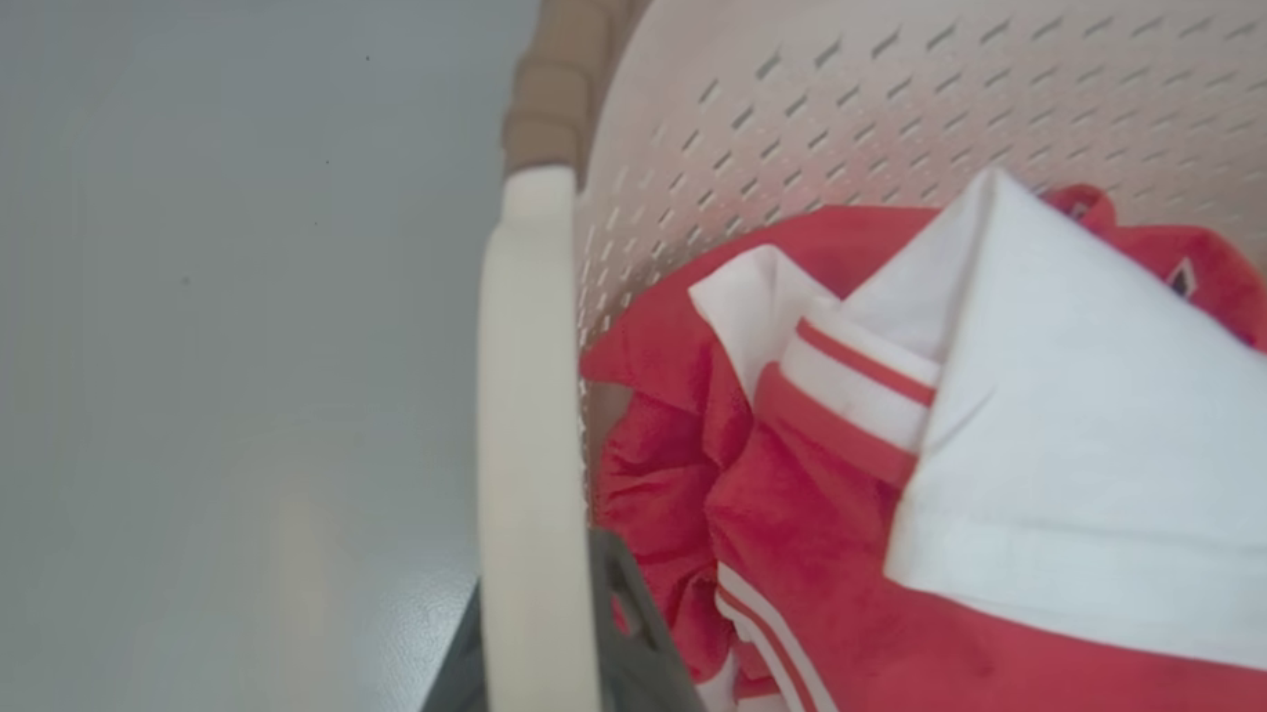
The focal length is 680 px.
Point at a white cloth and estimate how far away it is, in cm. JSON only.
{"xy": [1173, 505], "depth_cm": 12.4}
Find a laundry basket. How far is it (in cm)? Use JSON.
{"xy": [744, 97], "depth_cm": 13.5}
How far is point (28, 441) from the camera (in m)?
0.217
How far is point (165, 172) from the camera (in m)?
0.220
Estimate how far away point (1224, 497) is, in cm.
12.4
